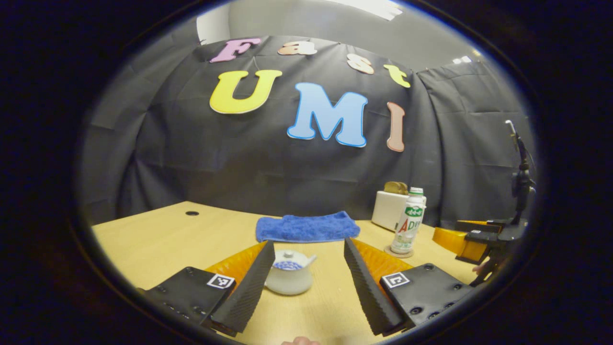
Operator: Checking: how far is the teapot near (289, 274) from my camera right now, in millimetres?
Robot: 188
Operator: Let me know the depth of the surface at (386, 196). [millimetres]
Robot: 624
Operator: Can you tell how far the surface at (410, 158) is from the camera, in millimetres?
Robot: 782
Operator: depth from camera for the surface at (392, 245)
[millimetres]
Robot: 383
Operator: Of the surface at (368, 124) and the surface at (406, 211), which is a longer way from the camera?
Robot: surface at (368, 124)
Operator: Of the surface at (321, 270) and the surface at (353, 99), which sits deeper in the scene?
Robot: surface at (353, 99)
